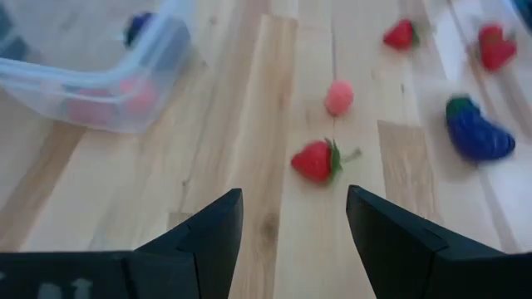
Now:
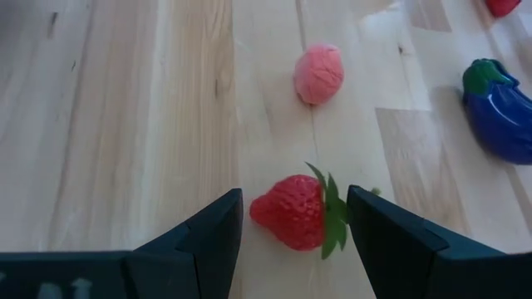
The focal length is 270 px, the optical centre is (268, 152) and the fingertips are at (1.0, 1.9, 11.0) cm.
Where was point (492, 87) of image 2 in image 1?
[462, 112]
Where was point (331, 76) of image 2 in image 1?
[344, 96]
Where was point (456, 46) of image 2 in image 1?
[449, 88]
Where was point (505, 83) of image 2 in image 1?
[473, 110]
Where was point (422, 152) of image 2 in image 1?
[409, 151]
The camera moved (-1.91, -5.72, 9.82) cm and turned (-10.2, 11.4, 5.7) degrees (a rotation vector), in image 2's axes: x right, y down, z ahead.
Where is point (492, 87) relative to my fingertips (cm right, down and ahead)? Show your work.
In image 1: (462, 112)
Lens distortion: small
Corrected for the turn = (462, 112) rotated by (10.2, -11.4, -5.7) degrees = (390, 53)
Parallax in x = 390 - 492 = -102 px
Pixels from centre = 390 - 268 = 122 px
Depth = (focal length * move right - pixels from centre * move ahead) / parallax = (270 * (-1.91) - 122 * 9.82) / (-102) = (-515.7 - 1198.04) / (-102) = -1713.74 / (-102) = 16.8 cm
Right of the camera ≈ 14.1 cm
Down from the camera ≈ -4.1 cm
From the fingertips = (right, down, depth) - fingertips = (14.1, -4.1, 16.8) - (1.0, 1.9, 11.0) = (13.1, -6.0, 5.8) cm
Between the fingers? no
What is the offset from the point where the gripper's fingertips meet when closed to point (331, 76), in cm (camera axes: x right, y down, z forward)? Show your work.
In image 1: (344, 96)
Lens distortion: small
Corrected for the turn = (344, 96) rotated by (10.2, -11.4, -5.7) degrees = (283, 41)
Parallax in x = 283 - 331 = -48 px
Pixels from centre = 283 - 268 = 15 px
Depth = (focal length * move right - pixels from centre * move ahead) / parallax = (270 * (-1.91) - 15 * 9.82) / (-48) = (-515.7 - 147.3) / (-48) = -663 / (-48) = 13.8 cm
Right of the camera = (x - centre x) * depth / focal length = (331 - 268) * 13.8 / 270 = 3.2 cm
Down from the camera = (y - centre y) * depth / focal length = (76 - 152) * 13.8 / 270 = -3.9 cm
From the fingertips = (right, down, depth) - fingertips = (3.2, -3.9, 13.8) - (1.0, 1.9, 11.0) = (2.2, -5.8, 2.8) cm
Between the fingers? no
